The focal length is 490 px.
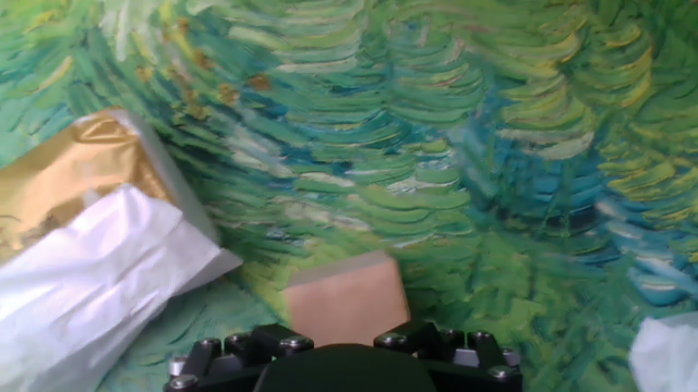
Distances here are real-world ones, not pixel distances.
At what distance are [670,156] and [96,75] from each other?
0.357 m

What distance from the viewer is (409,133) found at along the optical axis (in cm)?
30.5

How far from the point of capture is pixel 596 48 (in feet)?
1.024

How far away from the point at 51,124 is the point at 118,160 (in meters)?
0.084

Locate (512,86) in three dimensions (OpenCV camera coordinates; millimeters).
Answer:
(100, -66, 309)

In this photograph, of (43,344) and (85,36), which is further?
(85,36)

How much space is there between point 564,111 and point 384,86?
0.375ft

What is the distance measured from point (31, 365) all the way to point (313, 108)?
20.0 cm

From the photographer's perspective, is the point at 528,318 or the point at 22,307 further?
the point at 528,318

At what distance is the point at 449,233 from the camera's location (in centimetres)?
30.5

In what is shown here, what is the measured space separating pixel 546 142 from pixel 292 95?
6.33 inches

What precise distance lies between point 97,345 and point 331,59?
0.668 feet

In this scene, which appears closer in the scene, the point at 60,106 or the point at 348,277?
the point at 348,277

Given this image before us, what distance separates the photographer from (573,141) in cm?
31.0

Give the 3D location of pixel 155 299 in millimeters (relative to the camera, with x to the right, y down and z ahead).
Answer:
(-97, 54, 245)

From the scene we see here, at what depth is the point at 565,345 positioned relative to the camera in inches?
12.09

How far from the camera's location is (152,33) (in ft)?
0.974

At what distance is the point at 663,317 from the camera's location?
311mm

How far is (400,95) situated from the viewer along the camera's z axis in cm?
30.5

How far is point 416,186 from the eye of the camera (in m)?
0.304

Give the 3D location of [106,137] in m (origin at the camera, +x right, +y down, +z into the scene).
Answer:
(-0.121, -0.027, 0.244)
